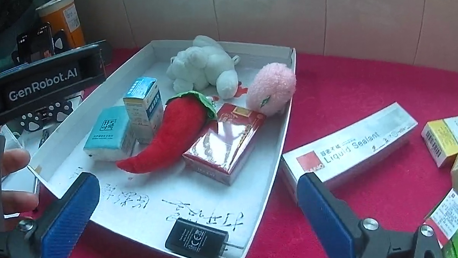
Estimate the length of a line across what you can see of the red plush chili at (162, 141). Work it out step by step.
Physical size ≈ 10.9 cm
Edge pixels: (134, 173), (204, 95)
Size in the image = √((204 - 134)² + (173 - 95)²) = 105 px
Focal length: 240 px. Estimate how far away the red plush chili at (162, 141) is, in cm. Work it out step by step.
Depth = focal length × physical size / size in the image = 240 × 10.9 / 105 = 24.9 cm
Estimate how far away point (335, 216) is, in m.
0.071
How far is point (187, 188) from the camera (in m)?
0.219
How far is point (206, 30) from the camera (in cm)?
43.5
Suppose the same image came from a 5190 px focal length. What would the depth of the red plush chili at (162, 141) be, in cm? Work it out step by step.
Depth = focal length × physical size / size in the image = 5190 × 10.9 / 105 = 538.8 cm
